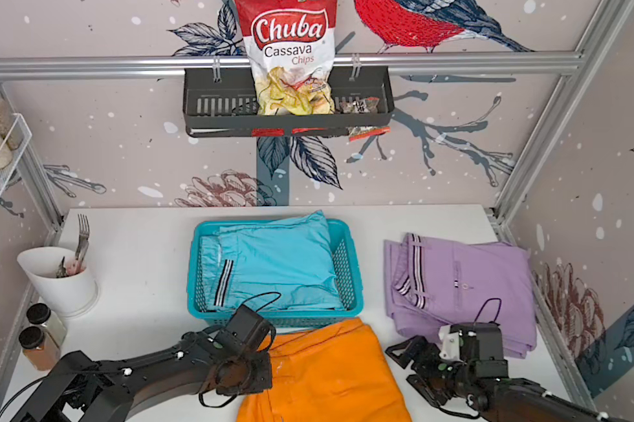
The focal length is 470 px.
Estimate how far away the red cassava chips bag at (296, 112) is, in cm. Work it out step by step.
Actual span ≈ 14.2 cm
Edge pixels: (259, 116), (334, 109)
Apparent span = sqrt((334 - 259)^2 + (116 - 109)^2) = 75 px
Depth = focal length * actual span / apparent span = 470 * 14.2 / 75 = 89.0 cm
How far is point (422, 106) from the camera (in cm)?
107.1
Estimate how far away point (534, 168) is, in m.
1.139
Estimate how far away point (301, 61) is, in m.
0.852
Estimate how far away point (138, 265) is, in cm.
114.4
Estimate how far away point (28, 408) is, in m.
0.483
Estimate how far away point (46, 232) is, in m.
1.269
